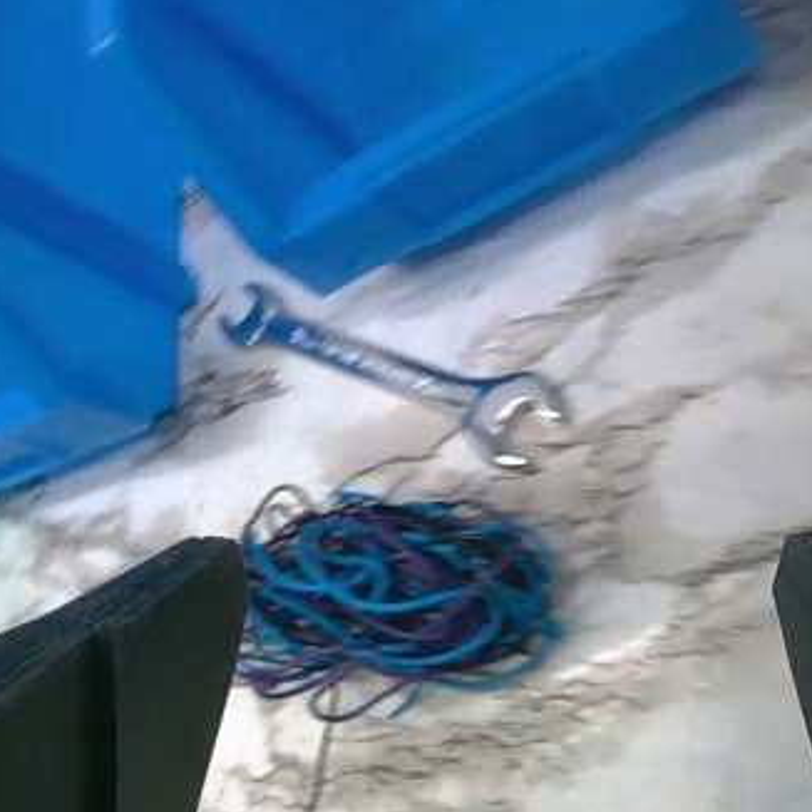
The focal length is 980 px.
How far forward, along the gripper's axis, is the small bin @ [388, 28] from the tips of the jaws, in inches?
10.5 inches
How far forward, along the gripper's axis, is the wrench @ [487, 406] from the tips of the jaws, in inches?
4.6 inches
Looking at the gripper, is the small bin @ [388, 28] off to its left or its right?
left
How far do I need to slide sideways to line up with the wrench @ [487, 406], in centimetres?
1.1 centimetres left
